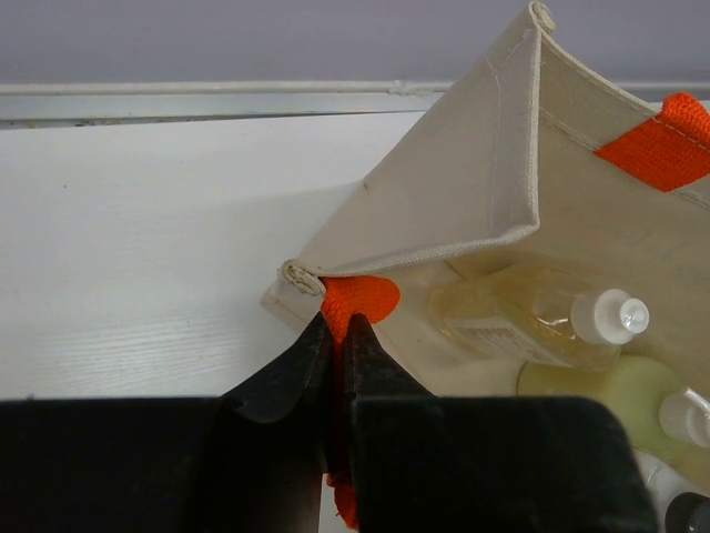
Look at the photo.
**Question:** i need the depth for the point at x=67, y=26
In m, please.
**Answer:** 0.299 metres

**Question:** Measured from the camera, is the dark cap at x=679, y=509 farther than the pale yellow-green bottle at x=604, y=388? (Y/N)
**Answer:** N

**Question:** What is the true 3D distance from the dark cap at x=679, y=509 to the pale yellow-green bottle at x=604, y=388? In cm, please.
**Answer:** 8.4 centimetres

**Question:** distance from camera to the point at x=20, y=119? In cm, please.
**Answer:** 33.8 centimetres

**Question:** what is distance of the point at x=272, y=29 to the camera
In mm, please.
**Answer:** 332 millimetres

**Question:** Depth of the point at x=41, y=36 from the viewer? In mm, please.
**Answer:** 304 millimetres

